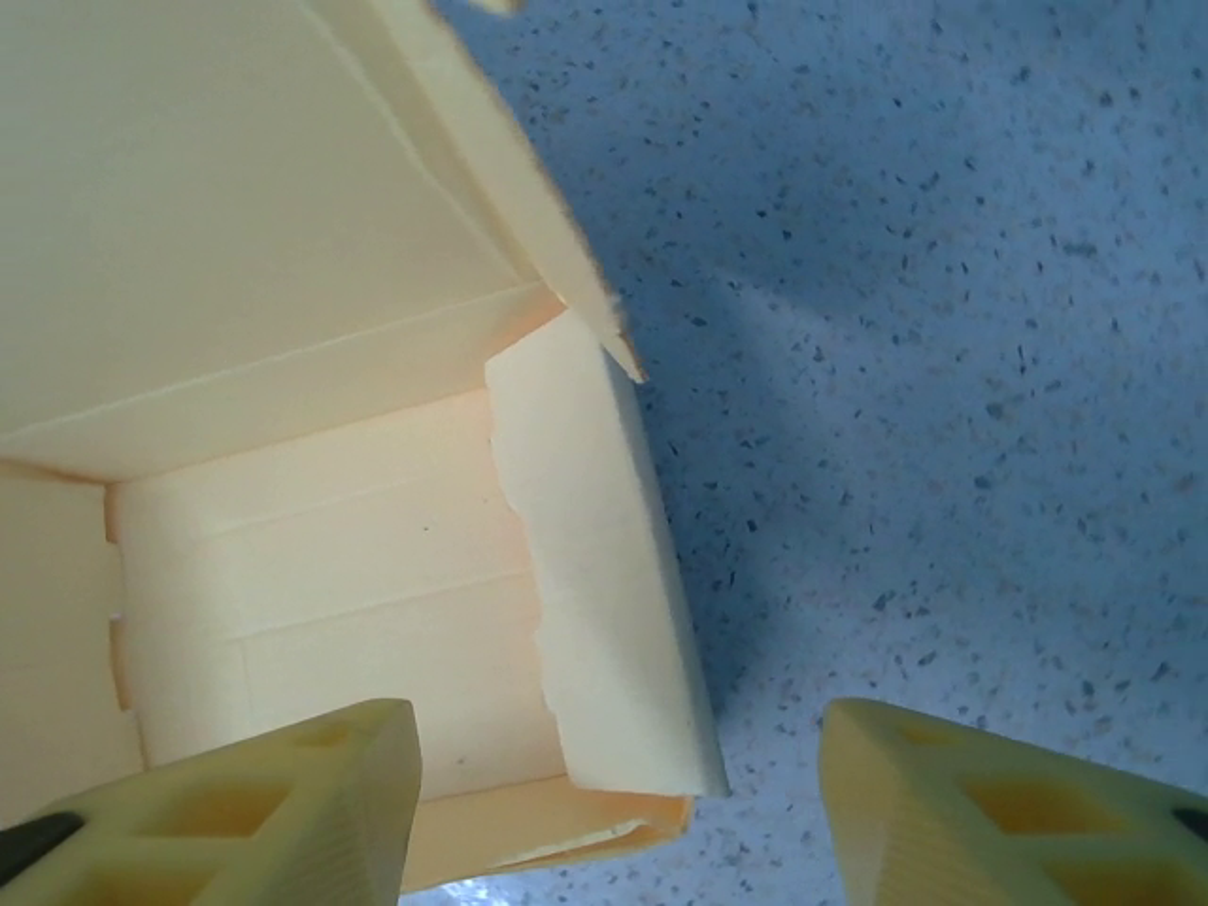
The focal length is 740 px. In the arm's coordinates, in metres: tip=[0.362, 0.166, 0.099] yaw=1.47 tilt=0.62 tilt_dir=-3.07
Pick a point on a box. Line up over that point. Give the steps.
Box: at (325, 453)
Going straight down, the gripper lands at: (661, 656)
Error right in the picture ≈ -0.088 m
Error up in the picture ≈ 0.052 m
Picture right, in the arm's axes = (cos(yaw), sin(yaw)) = (cos(1.47), sin(1.47)) = (0.101, 0.995)
Picture up, in the arm's axes = (-sin(yaw), cos(yaw)) = (-0.995, 0.101)
Move = error right · picture right + error up · picture up = -0.088 · (0.101, 0.995) + 0.052 · (-0.995, 0.101) = (-0.061, -0.082) m
Target = tip + move = (0.362, 0.166) + (-0.061, -0.082) = (0.301, 0.084) m
Distance to move = √((-0.061)² + (-0.082)²) = 0.102 m
Already lined up (within 0.02 m)? 0.102 ≥ 0.02, so no
